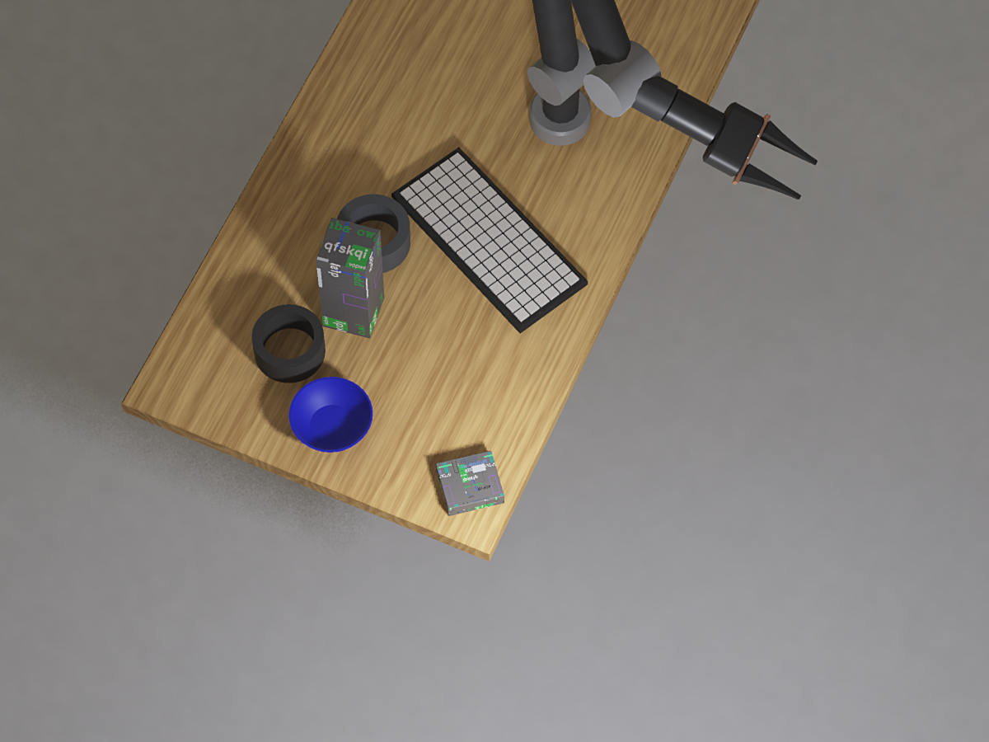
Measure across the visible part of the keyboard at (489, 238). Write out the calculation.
True span ≈ 13.1 cm
Edges: (458, 268), (519, 210)
Span in the image = √((519 − 458)² + (268 − 210)²) = 84 px
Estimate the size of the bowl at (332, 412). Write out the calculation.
True span ≈ 11.6 cm
Edges: (294, 432), (367, 396)
Span in the image = √((367 − 294)² + (432 − 396)²) = 81 px
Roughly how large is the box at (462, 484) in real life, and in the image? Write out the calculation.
True span ≈ 8.3 cm
Edges: (441, 490), (498, 476)
Span in the image = √((498 − 441)² + (490 − 476)²) = 59 px
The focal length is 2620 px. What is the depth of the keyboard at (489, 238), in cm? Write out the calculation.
Distance = focal length × true span ÷ span in the image = 2620 × 13.1 ÷ 84 = 408.6 cm
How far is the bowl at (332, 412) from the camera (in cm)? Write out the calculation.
Distance = focal length × true span ÷ span in the image = 2620 × 11.6 ÷ 81 = 375.2 cm
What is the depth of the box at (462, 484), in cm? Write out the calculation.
Distance = focal length × true span ÷ span in the image = 2620 × 8.3 ÷ 59 = 368.6 cm
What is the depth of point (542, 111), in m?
3.957
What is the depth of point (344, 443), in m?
3.727
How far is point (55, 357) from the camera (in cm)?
457.0
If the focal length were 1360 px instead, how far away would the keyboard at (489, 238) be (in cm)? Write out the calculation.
Distance = focal length × true span ÷ span in the image = 1360 × 13.1 ÷ 84 = 212.1 cm
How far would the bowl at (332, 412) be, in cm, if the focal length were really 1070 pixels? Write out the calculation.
Distance = focal length × true span ÷ span in the image = 1070 × 11.6 ÷ 81 = 153.2 cm
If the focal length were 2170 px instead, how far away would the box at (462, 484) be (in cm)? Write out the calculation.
Distance = focal length × true span ÷ span in the image = 2170 × 8.3 ÷ 59 = 305.3 cm
